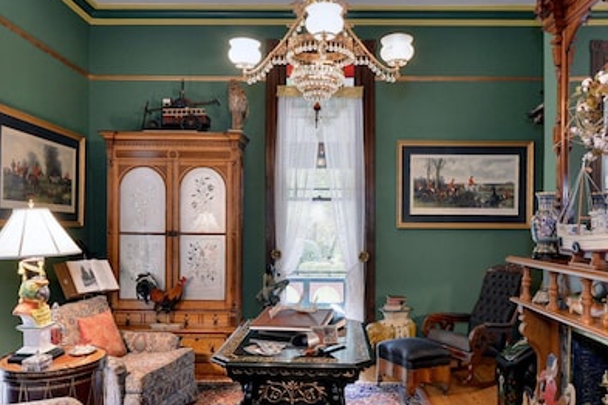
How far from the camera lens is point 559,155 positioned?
143 inches

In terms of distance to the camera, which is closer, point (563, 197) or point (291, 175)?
point (563, 197)

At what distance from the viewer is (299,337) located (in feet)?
10.1

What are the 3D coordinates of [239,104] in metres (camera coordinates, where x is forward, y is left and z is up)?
(5.36, 0.67, 1.00)

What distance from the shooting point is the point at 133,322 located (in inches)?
199

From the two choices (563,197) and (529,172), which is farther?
(529,172)

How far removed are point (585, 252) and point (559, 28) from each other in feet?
5.39

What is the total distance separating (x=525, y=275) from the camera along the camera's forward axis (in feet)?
12.0

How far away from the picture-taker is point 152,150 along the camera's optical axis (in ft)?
17.0

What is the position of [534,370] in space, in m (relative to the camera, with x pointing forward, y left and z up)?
(3.91, -1.79, -1.31)

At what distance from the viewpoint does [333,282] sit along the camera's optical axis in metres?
5.76

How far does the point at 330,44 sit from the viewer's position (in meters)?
3.87

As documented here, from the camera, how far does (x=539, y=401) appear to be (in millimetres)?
3523

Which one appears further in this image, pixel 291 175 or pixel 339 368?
pixel 291 175

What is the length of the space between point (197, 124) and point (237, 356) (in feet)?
10.4

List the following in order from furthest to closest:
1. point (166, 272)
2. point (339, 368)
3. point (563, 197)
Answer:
point (166, 272)
point (563, 197)
point (339, 368)

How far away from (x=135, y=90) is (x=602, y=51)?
4576 mm

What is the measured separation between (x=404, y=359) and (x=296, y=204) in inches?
81.5

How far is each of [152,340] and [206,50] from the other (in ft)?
10.7

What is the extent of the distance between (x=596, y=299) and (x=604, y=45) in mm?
1487

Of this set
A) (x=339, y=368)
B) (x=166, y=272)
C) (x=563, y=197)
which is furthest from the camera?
(x=166, y=272)

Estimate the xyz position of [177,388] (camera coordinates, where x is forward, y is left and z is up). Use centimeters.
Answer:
(408, 105, -154)

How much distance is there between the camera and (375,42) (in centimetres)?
579
